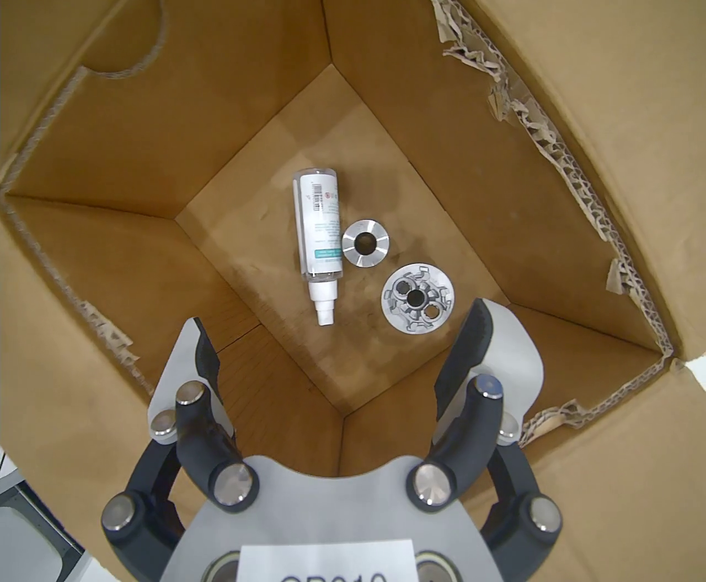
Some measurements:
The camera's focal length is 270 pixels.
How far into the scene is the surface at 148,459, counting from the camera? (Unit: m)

0.072 m

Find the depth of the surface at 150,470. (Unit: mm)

70 mm

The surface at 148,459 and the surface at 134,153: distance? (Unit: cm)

20.3 cm

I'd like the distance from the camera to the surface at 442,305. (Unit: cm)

22.0 cm

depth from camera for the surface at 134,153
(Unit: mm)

178 mm

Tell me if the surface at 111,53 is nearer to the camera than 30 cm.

yep

